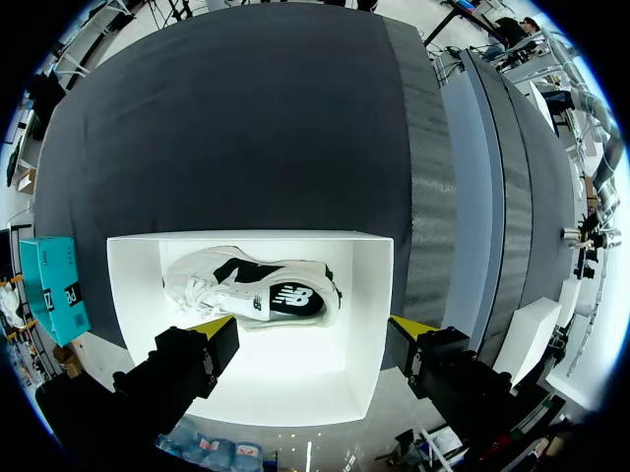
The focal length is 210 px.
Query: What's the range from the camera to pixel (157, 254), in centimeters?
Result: ~30.9 cm
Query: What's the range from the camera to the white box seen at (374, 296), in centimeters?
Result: ~26.4 cm
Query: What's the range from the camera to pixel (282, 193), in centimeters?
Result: ~33.7 cm
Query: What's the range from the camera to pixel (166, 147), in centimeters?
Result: ~30.3 cm
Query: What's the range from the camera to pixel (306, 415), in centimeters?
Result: ~26.4 cm
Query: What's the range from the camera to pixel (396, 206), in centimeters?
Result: ~36.1 cm
